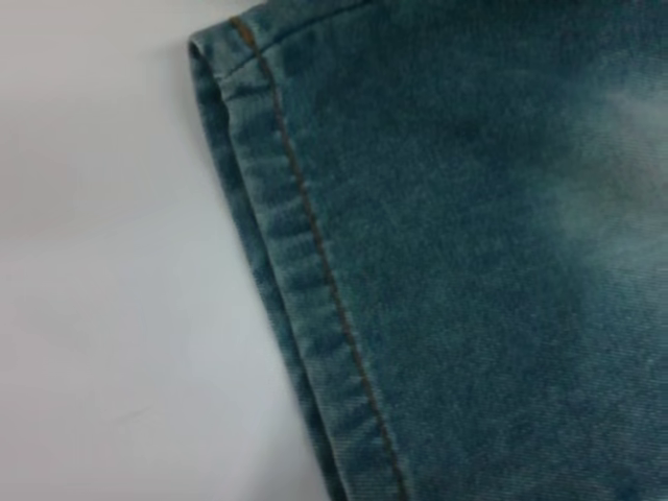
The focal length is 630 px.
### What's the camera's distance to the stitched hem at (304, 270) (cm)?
Around 19.7 cm.

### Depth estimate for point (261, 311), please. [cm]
Somewhere near 20.0 cm.

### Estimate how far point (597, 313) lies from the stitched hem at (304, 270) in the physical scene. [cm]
I'd say 9.0 cm.

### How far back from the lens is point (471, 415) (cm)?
Depth: 19.4 cm.

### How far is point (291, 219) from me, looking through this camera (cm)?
Maybe 19.8 cm.

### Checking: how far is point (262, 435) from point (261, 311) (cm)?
The distance is about 3.8 cm.

